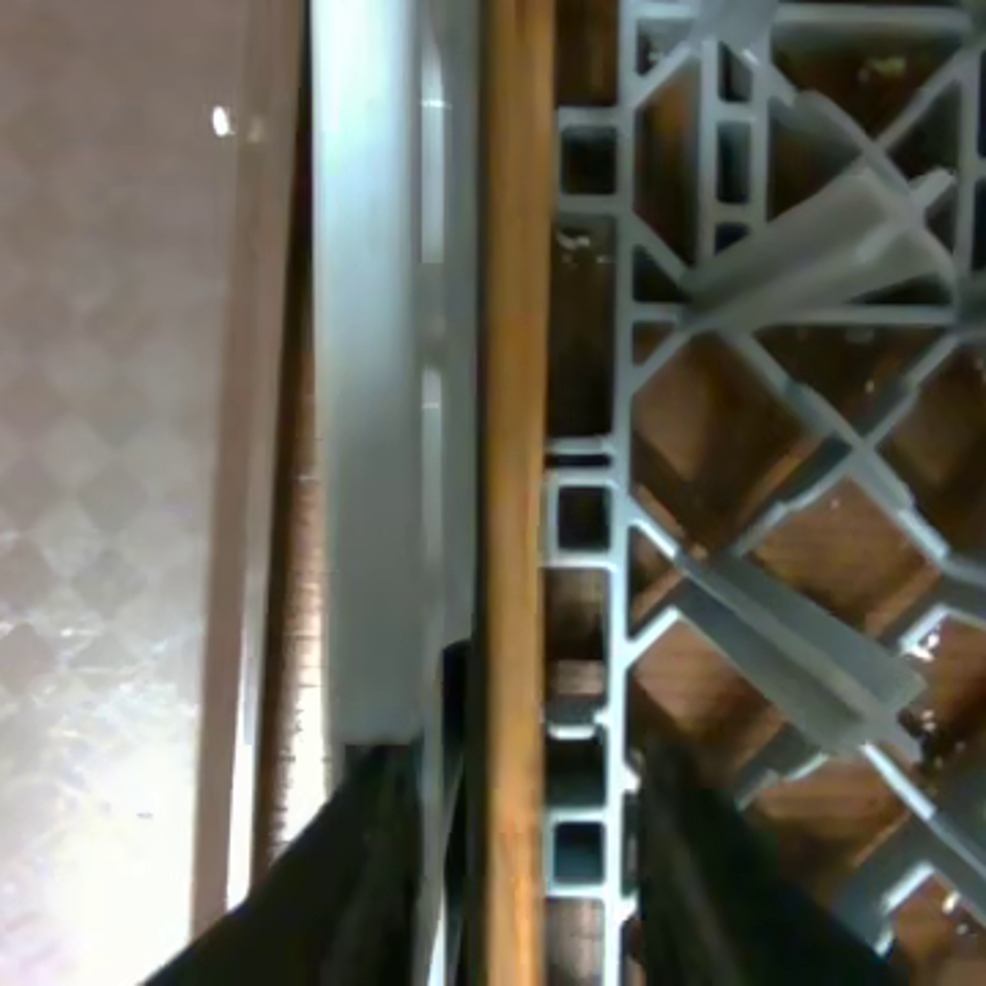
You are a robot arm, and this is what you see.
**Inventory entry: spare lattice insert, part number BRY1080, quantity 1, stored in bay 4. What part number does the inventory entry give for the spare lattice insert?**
The part number is BRY1080.

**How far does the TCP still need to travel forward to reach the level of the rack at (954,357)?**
~105 mm

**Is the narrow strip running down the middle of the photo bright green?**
No, the narrow strip down the middle is orange-brown.

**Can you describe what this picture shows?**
A close view shows a pale, shiny surface with a faint diamond pattern on the left, a smooth grey bar and an orange-brown strip in the middle, a grey lattice over a brown surface on the right, and blurry dark shapes along the bottom edge.

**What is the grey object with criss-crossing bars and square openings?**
It is an open lattice that looks like a plastic rack or basket.

